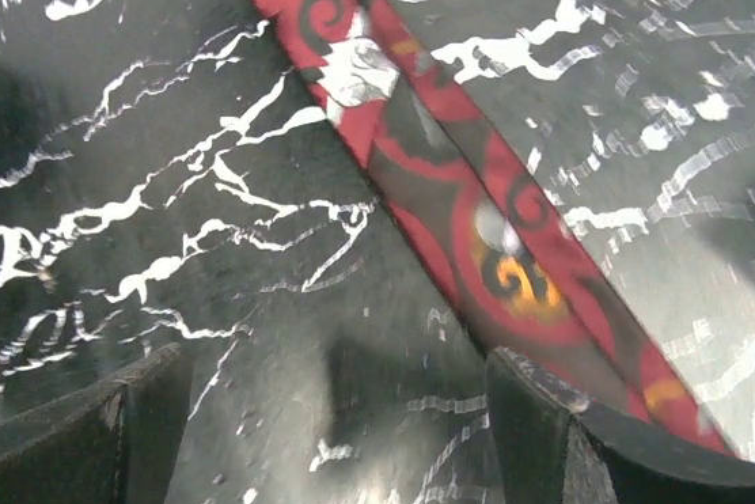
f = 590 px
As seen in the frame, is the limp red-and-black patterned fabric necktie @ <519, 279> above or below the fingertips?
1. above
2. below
1. above
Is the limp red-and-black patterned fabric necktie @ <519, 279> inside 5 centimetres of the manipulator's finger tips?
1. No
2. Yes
1. No
